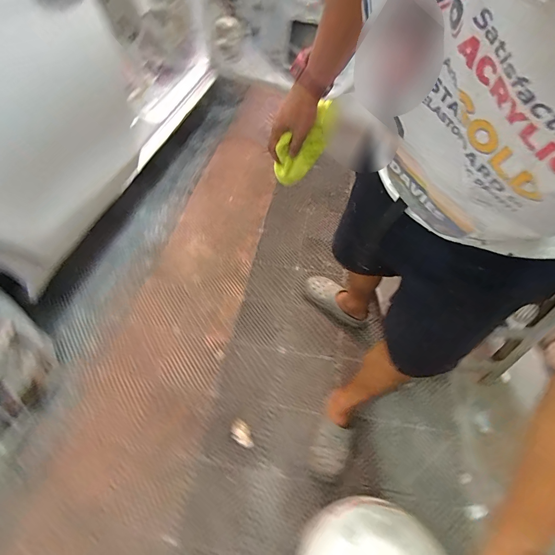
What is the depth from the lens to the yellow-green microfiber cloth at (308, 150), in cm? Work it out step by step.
Edge pixels: (333, 101), (276, 178)
True size across the line of sight ≈ 19.4 cm
Size in the image = √((333 - 276)² + (178 - 101)²) = 96 px
Focal length ≈ 350 px
Distance = focal length · true size / size in the image = 350 · 19.4 / 96 = 70.7 cm
